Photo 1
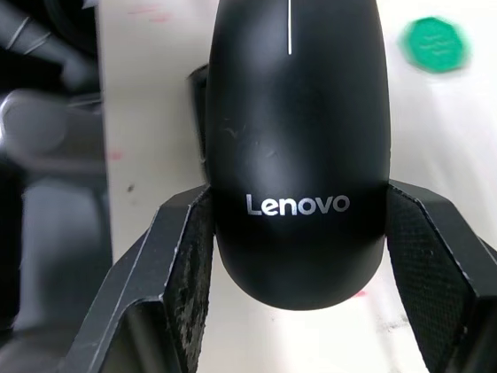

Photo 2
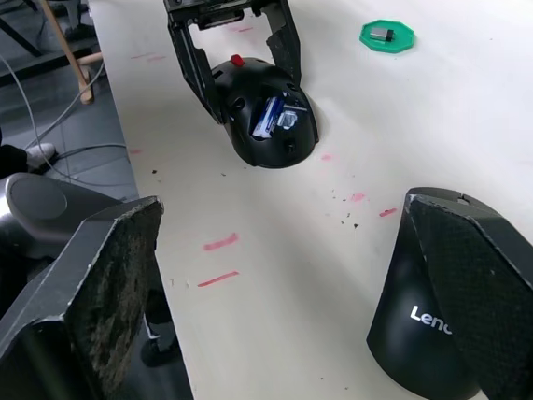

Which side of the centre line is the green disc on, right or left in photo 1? right
